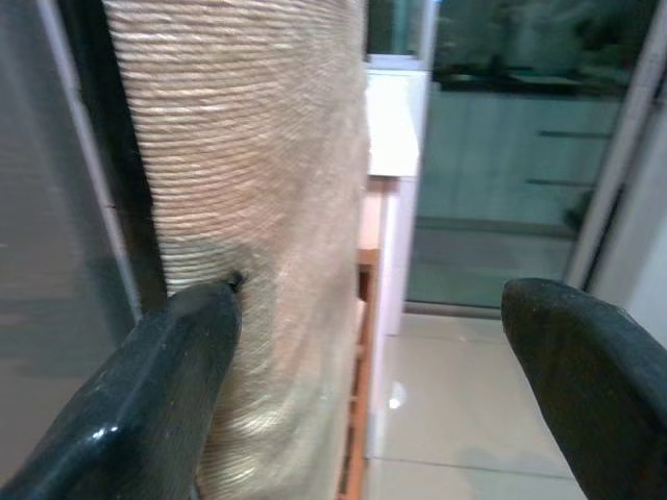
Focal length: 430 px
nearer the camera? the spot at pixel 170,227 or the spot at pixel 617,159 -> The spot at pixel 170,227
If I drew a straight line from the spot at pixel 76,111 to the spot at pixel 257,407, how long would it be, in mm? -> ~93 millimetres
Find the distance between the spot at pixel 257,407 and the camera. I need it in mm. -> ~129 millimetres
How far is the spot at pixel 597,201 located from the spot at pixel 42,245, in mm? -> ~1394 millimetres
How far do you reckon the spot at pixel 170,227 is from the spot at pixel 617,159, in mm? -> ~1359 millimetres
